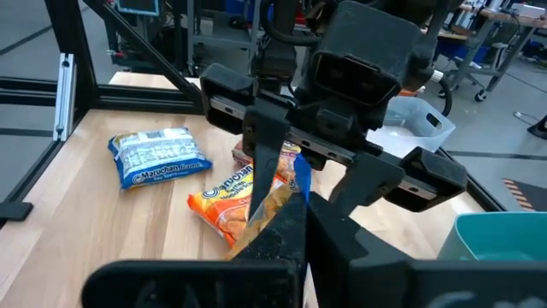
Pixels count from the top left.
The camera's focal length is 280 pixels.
How wide must the gripper open to fit around the yellow-blue Maruchan packet near <158, 155>, in centimeters? Just the number. 12.0
For this image, determine the depth of the yellow-blue Maruchan packet near <158, 155>. (in centimeters) Just the number. 41.2
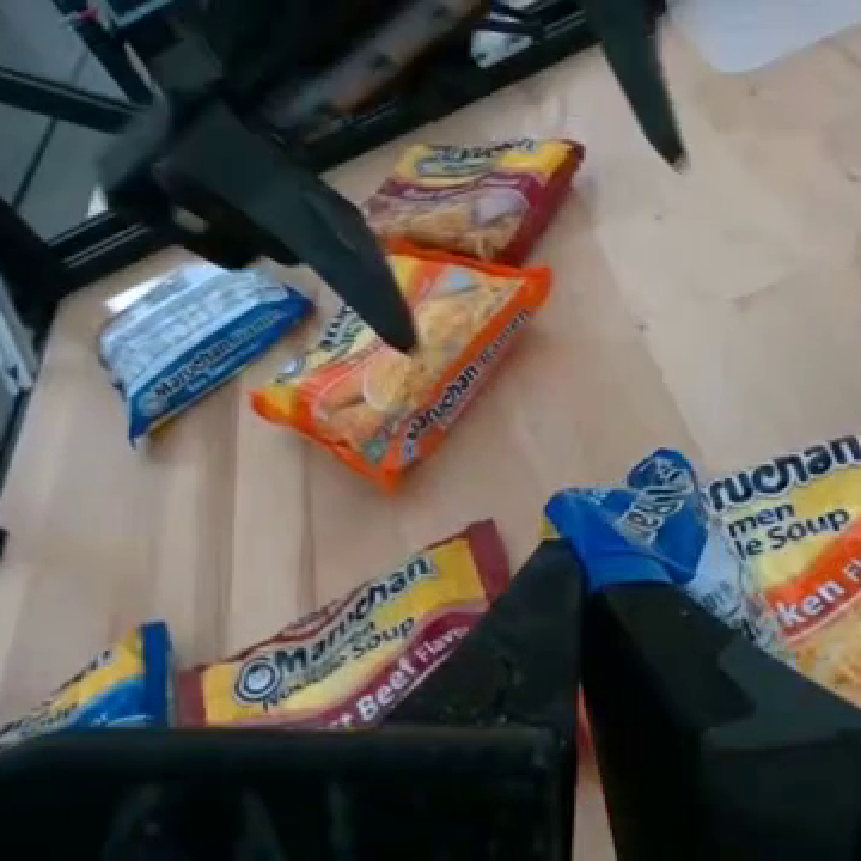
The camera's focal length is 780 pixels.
How wide must the gripper open to fit around the blue soy sauce packet near <206, 319>, in centimeters? Just the number. 11.4
For this image, determine the depth of the blue soy sauce packet near <206, 319>. (in centimeters) Just the number. 47.7
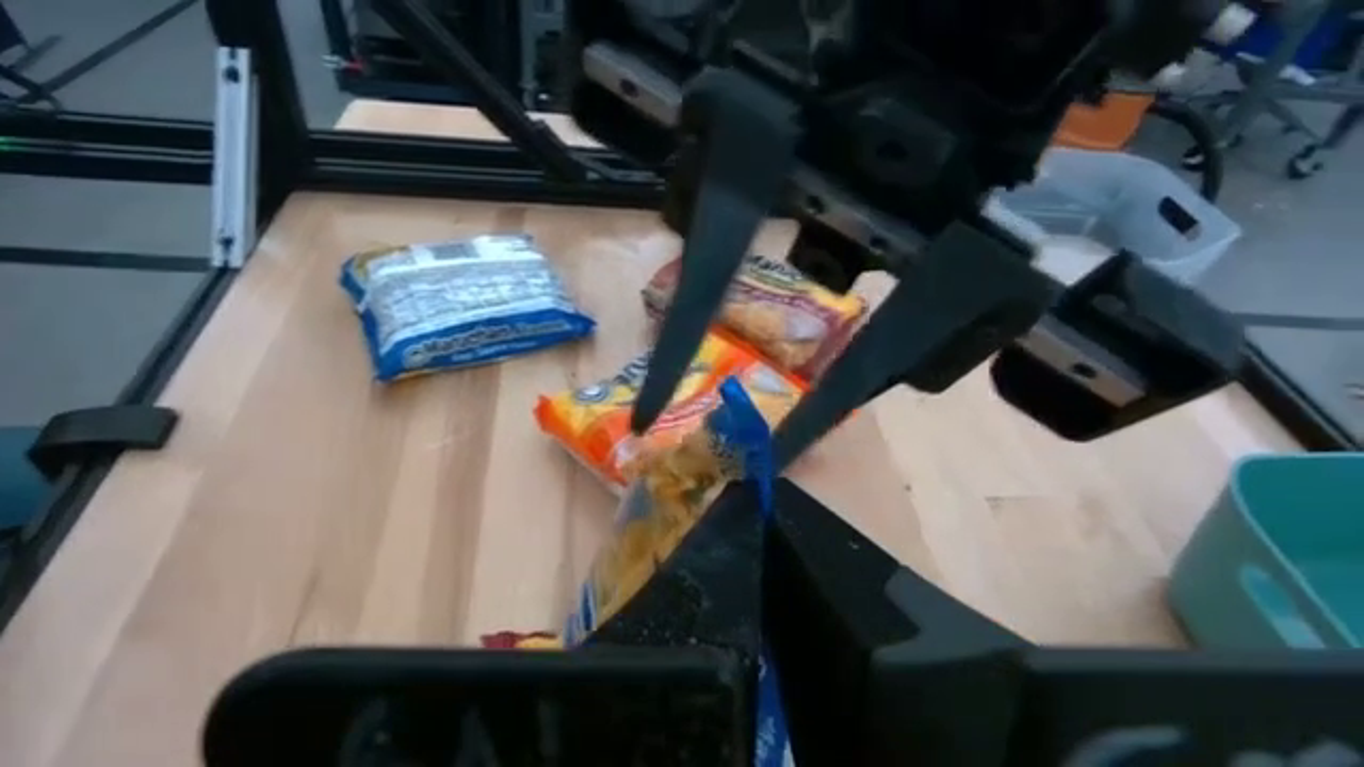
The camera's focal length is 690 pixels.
For this image, determine the depth of the yellow-blue Maruchan packet near <461, 301>. (in centimeters) Just the number. 41.2
